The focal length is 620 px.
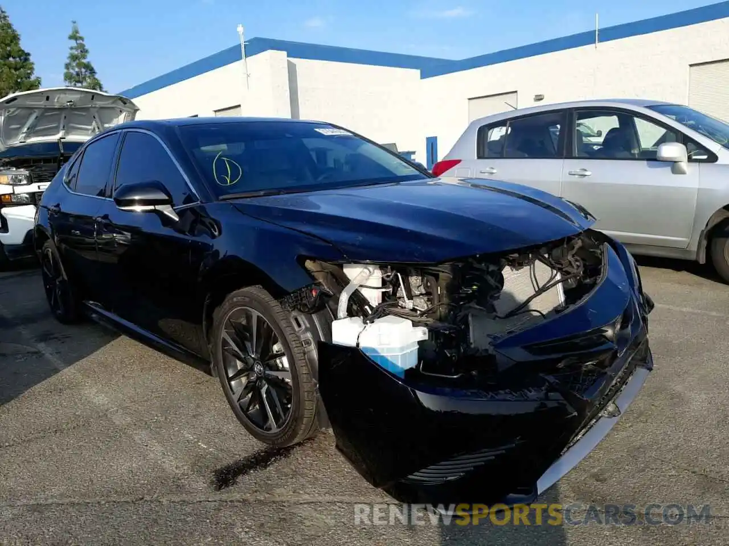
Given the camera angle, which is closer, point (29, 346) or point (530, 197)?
point (530, 197)

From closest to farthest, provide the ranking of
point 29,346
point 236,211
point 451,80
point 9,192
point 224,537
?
point 224,537, point 236,211, point 29,346, point 9,192, point 451,80

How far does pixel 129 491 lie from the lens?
8.77ft

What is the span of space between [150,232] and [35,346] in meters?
2.16

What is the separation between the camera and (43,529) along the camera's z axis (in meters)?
2.43

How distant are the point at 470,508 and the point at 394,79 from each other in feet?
66.4

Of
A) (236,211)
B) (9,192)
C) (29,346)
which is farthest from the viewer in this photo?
(9,192)

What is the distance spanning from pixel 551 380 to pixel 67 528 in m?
1.94

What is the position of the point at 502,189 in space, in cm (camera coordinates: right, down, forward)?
(74, -45, 334)

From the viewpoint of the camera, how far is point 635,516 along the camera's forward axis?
2.32 meters

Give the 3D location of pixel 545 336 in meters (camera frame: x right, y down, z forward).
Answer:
(0.66, 0.23, 2.26)

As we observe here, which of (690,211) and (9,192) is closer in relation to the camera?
(690,211)

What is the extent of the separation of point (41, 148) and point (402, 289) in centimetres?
751

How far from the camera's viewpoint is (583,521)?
7.55 ft

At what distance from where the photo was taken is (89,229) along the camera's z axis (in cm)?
414

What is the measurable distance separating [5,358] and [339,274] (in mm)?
3416

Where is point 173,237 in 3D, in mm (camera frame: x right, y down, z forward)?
(-992, -185, 3223)

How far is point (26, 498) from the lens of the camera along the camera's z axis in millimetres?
2664

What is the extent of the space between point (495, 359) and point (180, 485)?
1.49m

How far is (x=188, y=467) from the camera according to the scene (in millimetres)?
2842

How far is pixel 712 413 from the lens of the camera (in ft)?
10.1

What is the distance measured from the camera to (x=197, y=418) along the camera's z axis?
3346 mm

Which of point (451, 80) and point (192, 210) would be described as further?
point (451, 80)
